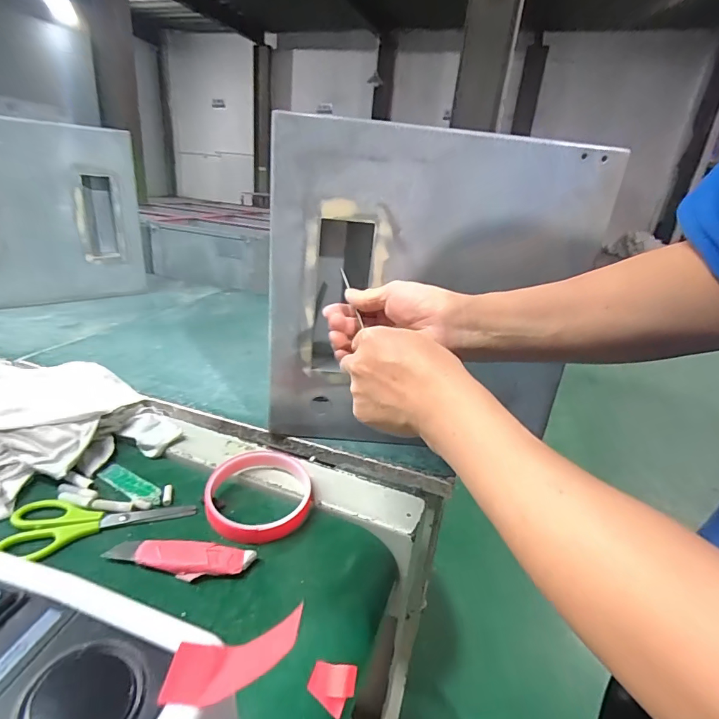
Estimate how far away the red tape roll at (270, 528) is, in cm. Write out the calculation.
Endpoints: (203, 498), (314, 498)
Actual size ≈ 9.4 cm
Apparent size = 314 - 203 = 111 px
Focal length ≈ 430 px
Distance from the camera = focal length × actual size / apparent size = 430 × 9.4 / 111 = 36.4 cm
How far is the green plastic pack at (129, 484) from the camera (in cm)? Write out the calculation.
Endpoints: (101, 470), (160, 504)
Actual size ≈ 5.9 cm
Apparent size = √((160 - 101)² + (504 - 470)²) = 68 px
Distance from the camera = focal length × actual size / apparent size = 430 × 5.9 / 68 = 37.3 cm
